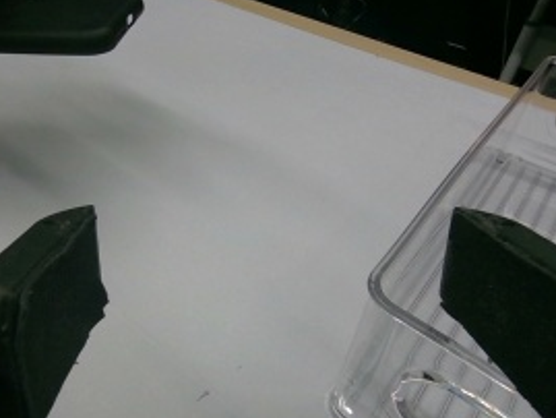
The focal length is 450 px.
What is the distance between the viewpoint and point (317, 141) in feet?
1.088

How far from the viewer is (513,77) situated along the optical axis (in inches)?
61.42

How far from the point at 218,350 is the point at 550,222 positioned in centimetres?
21.8

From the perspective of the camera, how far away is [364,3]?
194.8 centimetres

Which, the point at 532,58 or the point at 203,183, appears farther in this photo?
the point at 532,58

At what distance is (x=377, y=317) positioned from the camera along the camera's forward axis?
13.6 centimetres

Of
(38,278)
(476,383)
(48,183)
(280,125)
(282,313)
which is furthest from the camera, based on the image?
(280,125)

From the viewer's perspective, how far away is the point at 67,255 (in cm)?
7.4

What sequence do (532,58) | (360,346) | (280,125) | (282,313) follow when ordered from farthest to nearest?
1. (532,58)
2. (280,125)
3. (282,313)
4. (360,346)

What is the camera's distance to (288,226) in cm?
25.9

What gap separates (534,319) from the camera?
79 millimetres

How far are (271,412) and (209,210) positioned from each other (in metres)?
0.121

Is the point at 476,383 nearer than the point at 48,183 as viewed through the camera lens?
Yes

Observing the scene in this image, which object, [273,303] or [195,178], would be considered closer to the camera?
[273,303]

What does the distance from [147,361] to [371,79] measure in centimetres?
33.1

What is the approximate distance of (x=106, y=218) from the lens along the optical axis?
0.245 metres

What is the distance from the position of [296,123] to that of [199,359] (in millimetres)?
210

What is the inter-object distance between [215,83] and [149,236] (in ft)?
0.627

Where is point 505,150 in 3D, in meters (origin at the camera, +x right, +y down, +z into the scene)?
(0.166, -0.044, 0.348)

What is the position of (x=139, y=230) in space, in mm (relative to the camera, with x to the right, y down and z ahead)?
(-76, 12, 241)

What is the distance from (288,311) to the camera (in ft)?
0.703

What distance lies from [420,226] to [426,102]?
0.271 metres

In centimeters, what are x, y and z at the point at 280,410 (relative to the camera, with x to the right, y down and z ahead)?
(0.0, 7.9, 17.8)
